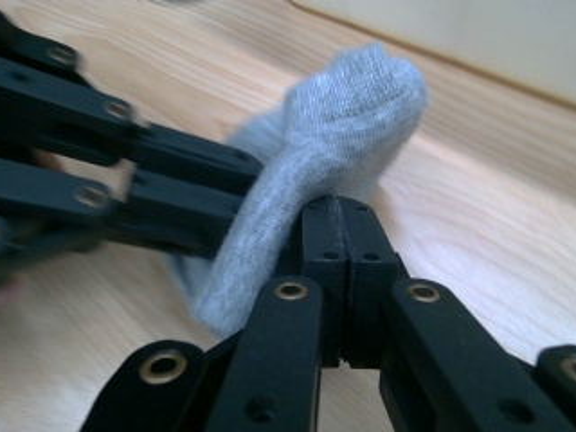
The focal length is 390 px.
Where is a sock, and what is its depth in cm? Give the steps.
Pixel: (317, 153)
Edges: (199, 317), (392, 56)
Span in the image = sqrt((392 - 199)^2 + (317 - 56)^2) = 325 px
Physical span ≈ 7.5 cm
Depth = focal length * physical span / span in the image = 390 * 7.5 / 325 = 9.0 cm
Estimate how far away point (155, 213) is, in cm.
9.8
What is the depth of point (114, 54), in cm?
20.8
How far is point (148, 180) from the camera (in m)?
0.096
